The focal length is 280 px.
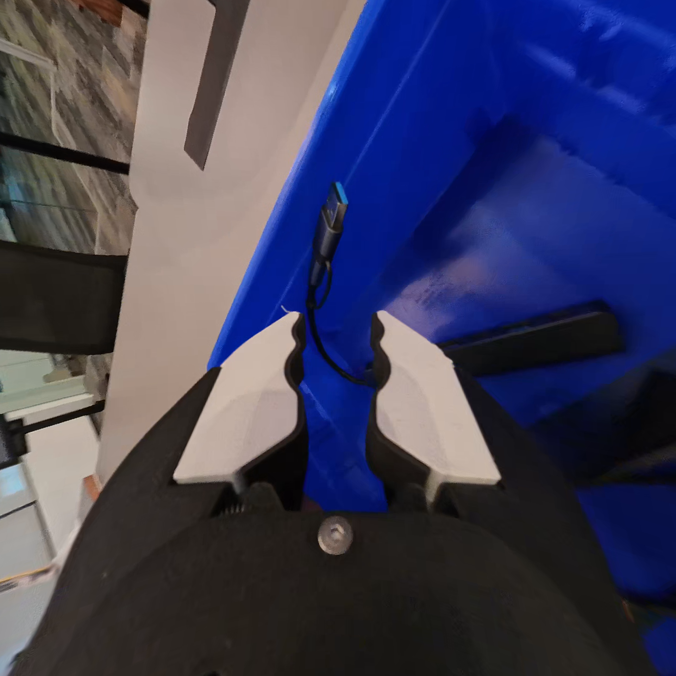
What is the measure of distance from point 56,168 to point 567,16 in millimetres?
4601

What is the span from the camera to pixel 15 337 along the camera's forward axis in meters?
0.86

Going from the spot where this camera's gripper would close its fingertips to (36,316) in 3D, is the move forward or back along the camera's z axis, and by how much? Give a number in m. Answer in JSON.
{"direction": "forward", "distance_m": 0.681}

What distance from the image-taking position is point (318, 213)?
0.13 m

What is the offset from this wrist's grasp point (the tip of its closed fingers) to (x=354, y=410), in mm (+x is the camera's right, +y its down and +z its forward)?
(12, 64, 69)

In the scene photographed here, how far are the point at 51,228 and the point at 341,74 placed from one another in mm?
5174

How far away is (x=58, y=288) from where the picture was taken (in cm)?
76.8

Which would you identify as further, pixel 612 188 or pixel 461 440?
pixel 612 188

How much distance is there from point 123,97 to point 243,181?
8.185 ft

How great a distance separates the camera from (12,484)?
3.34 metres

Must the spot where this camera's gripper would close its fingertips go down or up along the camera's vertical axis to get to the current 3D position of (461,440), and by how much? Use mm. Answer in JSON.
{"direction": "down", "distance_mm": 35}

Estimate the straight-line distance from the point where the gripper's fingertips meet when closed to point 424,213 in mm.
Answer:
92

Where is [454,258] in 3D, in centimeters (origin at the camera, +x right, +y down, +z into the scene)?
(7.1, -4.8, 17.3)

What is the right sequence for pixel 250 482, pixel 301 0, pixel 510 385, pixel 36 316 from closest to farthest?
pixel 250 482
pixel 510 385
pixel 301 0
pixel 36 316

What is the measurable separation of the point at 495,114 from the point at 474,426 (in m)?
0.16

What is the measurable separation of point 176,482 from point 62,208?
4560mm

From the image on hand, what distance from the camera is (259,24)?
23.5cm

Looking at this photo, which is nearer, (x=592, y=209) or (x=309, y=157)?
(x=309, y=157)

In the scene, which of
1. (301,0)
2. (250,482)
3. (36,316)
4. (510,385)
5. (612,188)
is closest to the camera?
(250,482)

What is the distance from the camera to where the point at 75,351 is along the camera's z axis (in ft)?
3.17

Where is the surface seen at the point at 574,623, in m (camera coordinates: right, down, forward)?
(0.033, 0.040, 0.040)

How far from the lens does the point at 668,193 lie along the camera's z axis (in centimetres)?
10.8

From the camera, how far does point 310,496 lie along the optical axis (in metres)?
0.16

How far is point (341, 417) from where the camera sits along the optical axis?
0.20 meters

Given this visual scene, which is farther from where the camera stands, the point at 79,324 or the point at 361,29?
the point at 79,324

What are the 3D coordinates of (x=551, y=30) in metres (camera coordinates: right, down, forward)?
(0.065, -0.093, 0.086)

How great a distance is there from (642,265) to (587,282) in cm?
1.9
